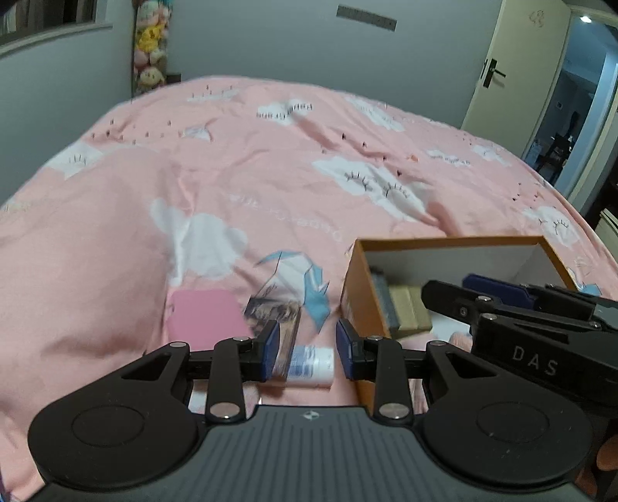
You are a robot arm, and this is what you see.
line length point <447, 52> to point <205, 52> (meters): 1.81
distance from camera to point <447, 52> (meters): 1.59
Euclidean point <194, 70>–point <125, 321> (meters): 2.23
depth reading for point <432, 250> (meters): 0.31
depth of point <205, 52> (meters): 1.62
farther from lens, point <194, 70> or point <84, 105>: point <194, 70>
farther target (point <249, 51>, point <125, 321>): point <249, 51>
